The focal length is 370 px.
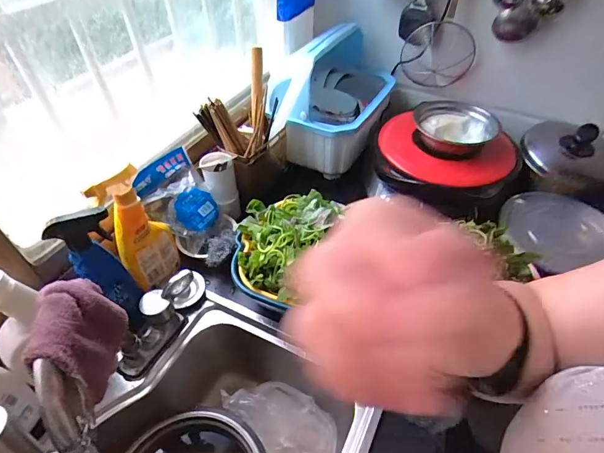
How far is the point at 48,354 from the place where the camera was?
335 millimetres

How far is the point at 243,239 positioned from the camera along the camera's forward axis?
678 millimetres

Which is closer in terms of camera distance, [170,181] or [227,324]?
[227,324]

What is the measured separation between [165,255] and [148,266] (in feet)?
0.11

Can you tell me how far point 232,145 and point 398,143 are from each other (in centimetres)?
45.3

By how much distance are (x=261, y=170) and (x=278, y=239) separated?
25.1 cm

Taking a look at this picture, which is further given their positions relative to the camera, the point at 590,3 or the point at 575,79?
the point at 575,79

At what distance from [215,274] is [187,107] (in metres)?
0.67

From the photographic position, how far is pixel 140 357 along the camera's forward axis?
0.59 meters

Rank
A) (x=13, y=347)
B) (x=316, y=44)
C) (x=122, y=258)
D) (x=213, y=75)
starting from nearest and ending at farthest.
1. (x=13, y=347)
2. (x=122, y=258)
3. (x=316, y=44)
4. (x=213, y=75)

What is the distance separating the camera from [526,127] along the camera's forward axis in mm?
1052

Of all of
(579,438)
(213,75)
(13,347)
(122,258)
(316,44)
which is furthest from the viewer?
(213,75)

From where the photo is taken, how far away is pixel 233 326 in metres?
0.67

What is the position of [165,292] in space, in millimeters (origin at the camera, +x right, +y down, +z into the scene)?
(-219, 107, 593)

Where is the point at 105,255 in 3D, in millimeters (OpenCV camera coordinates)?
(-300, 45, 569)

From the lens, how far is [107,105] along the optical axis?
787mm

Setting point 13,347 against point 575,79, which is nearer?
point 13,347

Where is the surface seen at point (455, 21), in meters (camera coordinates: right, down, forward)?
(0.358, -0.478, 0.891)

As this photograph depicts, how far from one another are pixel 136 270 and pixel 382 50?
0.81 metres

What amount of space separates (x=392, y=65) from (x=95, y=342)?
963 mm

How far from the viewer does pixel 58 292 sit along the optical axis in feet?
1.26

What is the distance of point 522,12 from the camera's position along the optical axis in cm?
80.6

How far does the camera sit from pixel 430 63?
3.022 feet
